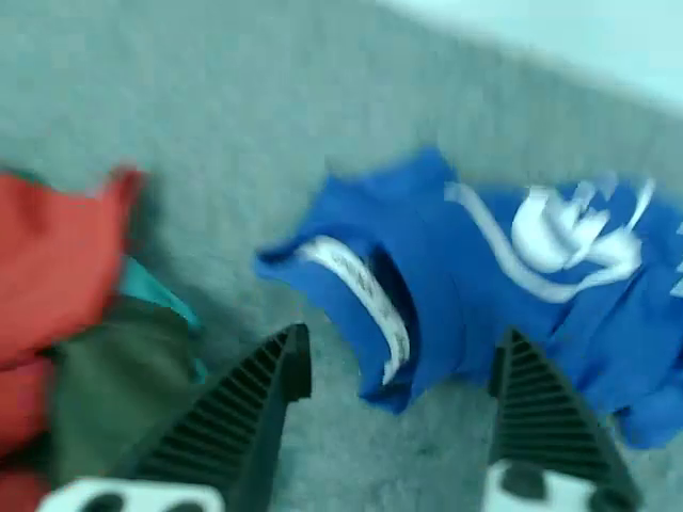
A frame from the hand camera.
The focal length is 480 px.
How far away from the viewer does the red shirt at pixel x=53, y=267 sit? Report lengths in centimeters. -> About 21.1 cm from the camera.
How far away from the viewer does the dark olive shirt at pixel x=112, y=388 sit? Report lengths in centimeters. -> About 17.0 cm from the camera.
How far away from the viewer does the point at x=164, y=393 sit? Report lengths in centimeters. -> About 17.3 cm from the camera.
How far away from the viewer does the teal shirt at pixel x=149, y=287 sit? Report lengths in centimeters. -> About 22.3 cm from the camera.
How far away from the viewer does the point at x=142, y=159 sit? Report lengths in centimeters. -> About 26.4 cm from the camera.
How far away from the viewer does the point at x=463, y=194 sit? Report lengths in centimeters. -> About 24.4 cm from the camera.
